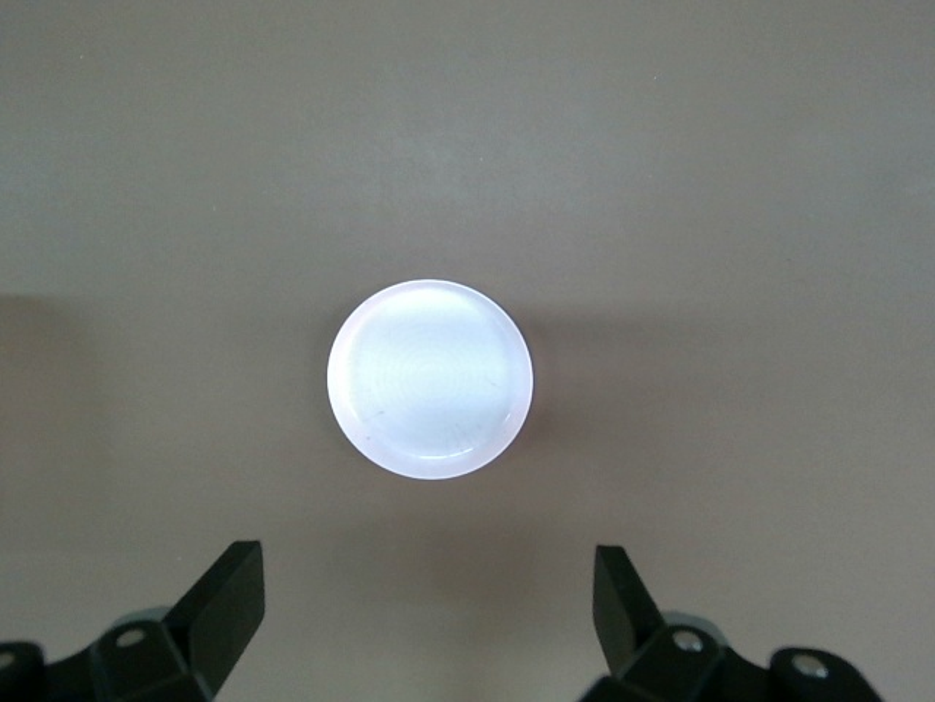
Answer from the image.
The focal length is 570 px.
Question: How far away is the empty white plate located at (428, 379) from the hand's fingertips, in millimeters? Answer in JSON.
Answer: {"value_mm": 367}

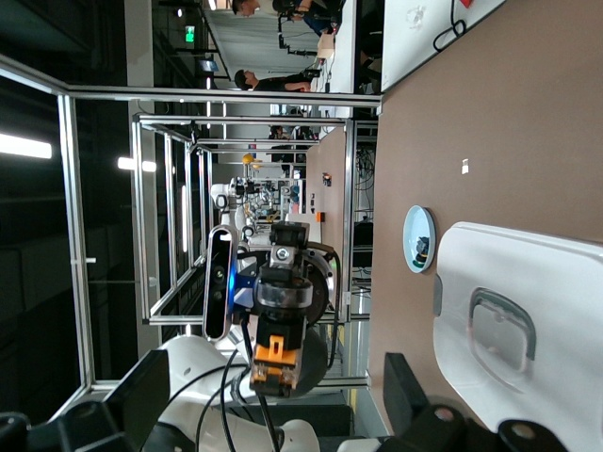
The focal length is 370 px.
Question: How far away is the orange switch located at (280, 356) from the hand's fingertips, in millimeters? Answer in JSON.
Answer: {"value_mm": 118}

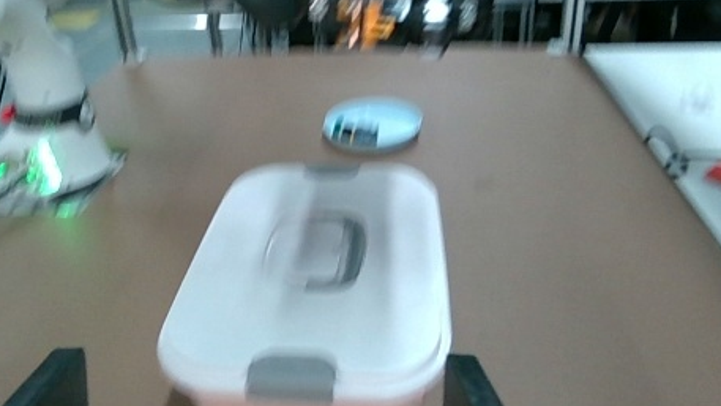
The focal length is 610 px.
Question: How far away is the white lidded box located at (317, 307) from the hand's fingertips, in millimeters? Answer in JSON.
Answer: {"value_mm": 360}

